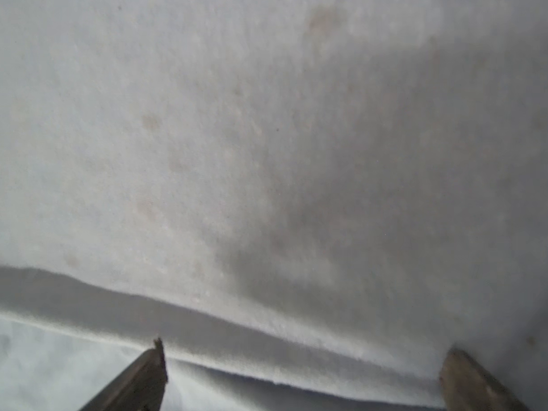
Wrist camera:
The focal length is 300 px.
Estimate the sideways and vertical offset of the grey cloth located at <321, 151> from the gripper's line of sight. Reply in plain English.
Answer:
0.3 inches to the right and 2.2 inches up to line up with the grey cloth located at <321, 151>.
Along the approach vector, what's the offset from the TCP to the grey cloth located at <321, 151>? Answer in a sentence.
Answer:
The grey cloth located at <321, 151> is 1.2 inches ahead.
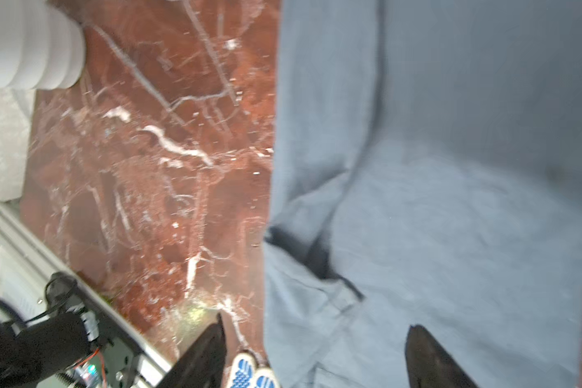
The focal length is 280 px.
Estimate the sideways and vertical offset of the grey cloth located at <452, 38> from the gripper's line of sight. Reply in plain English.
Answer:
4.0 inches to the right and 3.2 inches up to line up with the grey cloth located at <452, 38>.
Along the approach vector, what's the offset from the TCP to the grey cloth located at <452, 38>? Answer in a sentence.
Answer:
The grey cloth located at <452, 38> is 6.1 inches ahead.
